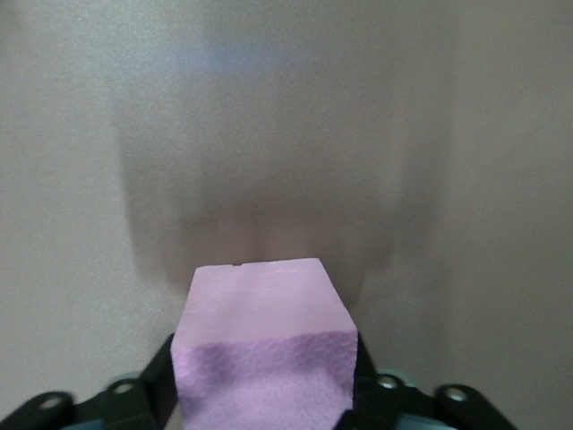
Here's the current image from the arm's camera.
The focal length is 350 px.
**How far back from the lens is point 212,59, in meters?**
Around 0.141 meters

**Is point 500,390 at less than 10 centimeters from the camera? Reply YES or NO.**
NO

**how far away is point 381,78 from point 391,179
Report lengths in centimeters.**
Around 4.6 centimeters

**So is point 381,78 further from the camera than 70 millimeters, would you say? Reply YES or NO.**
YES

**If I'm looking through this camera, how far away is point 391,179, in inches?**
Around 6.5 inches

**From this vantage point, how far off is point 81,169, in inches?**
Around 5.7 inches

